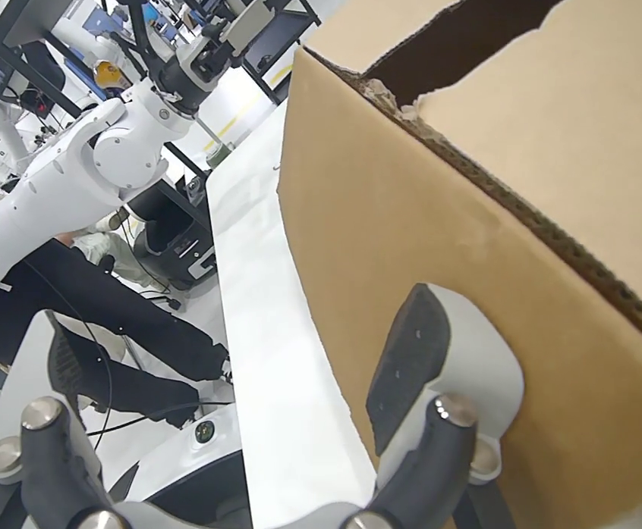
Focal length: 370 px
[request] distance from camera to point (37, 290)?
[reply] 770 mm.
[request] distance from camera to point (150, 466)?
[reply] 703 mm.
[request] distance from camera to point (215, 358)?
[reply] 1127 mm.
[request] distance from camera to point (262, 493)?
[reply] 264 mm.
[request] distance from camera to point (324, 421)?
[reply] 276 mm.
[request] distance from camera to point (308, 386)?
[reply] 302 mm.
